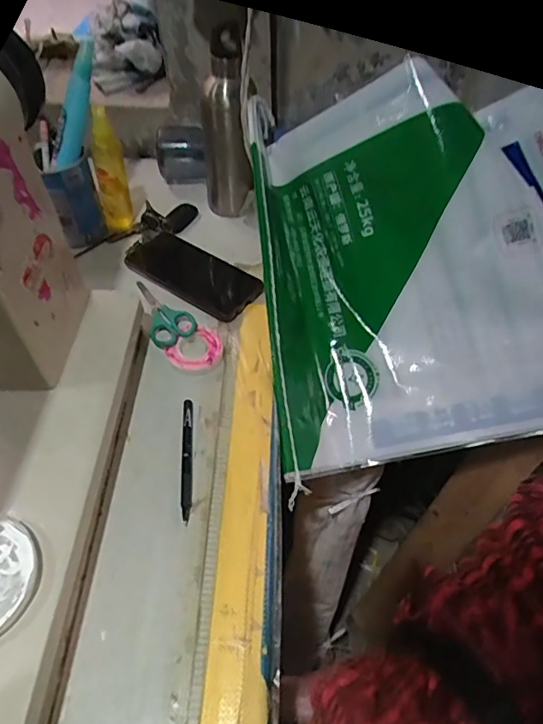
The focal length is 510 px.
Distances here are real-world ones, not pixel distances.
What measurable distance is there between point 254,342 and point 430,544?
0.46 metres

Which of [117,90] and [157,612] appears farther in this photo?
[117,90]

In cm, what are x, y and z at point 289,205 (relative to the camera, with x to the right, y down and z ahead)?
(2.3, -20.7, 67.4)

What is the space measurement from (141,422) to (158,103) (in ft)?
1.80

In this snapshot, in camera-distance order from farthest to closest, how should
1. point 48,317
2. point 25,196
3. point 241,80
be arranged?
point 241,80 → point 48,317 → point 25,196

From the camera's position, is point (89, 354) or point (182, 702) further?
point (89, 354)

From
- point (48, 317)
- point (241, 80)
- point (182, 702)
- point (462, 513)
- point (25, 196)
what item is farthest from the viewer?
point (462, 513)

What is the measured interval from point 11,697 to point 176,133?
0.73 metres

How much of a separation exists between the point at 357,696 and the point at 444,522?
0.55m

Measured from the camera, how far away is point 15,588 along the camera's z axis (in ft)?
1.17

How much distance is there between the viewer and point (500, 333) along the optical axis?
1.865ft

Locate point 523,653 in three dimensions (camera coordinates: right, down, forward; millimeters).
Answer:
(124, 143, 249)

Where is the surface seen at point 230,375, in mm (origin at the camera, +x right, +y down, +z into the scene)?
(-44, 14, 544)

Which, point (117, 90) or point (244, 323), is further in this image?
point (117, 90)

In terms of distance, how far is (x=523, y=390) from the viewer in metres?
0.56

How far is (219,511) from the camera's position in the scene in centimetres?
45.0

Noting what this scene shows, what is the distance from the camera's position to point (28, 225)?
16.05 inches

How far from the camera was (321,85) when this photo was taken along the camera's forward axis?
729mm

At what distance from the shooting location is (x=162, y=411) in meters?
0.51

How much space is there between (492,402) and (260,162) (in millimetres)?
385

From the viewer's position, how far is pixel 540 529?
0.28 meters

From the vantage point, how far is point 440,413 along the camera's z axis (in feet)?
1.95

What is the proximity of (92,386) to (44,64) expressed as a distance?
2.236 ft
